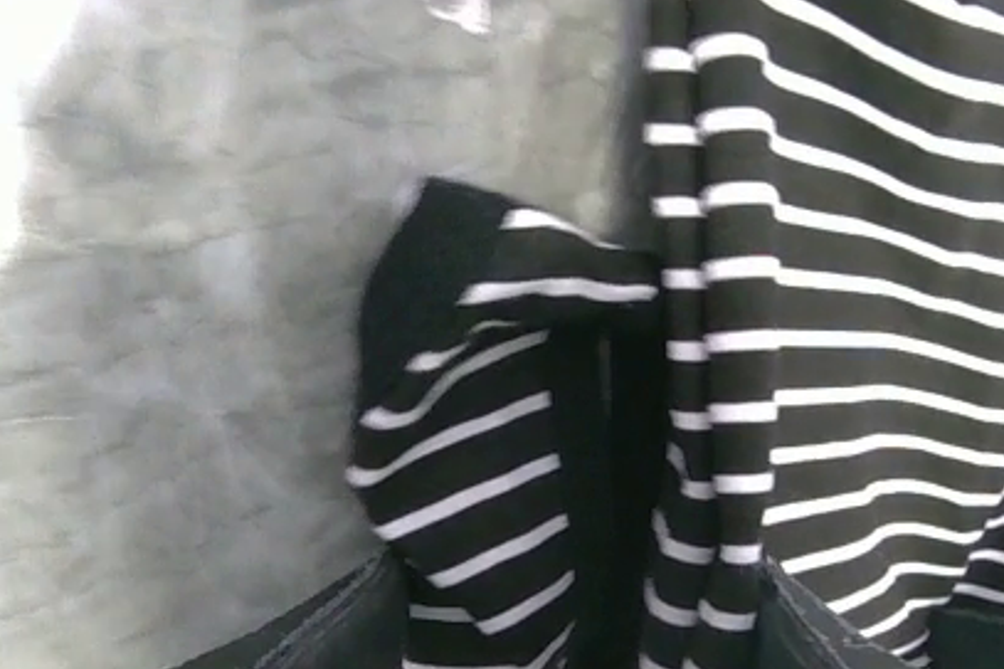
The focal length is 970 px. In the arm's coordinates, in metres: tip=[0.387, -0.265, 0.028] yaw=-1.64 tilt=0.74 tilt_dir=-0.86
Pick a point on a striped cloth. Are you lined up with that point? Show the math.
Striped cloth: at (990, 176)
Where the gripper would land if lowered straight down: (548, 564)
Error right in the picture ~ 0.090 m
Error up in the picture ~ 0.056 m
Picture right, in the arm's axes = (cos(yaw), sin(yaw)) = (cos(-1.64), sin(-1.64)) = (-0.069, -0.998)
Picture up, in the arm's axes = (-sin(yaw), cos(yaw)) = (0.998, -0.069)
Move = error right * picture right + error up * picture up = 0.090 * (-0.069, -0.998) + 0.056 * (0.998, -0.069) = (0.050, -0.094) m
New position = tip + move = (0.387, -0.265) + (0.050, -0.094) = (0.437, -0.359) m
Distance to move = sqrt(0.050**2 + (-0.094)**2) = 0.106 m
Lined up (within 0.02 m)? 0.106 >= 0.02, so no
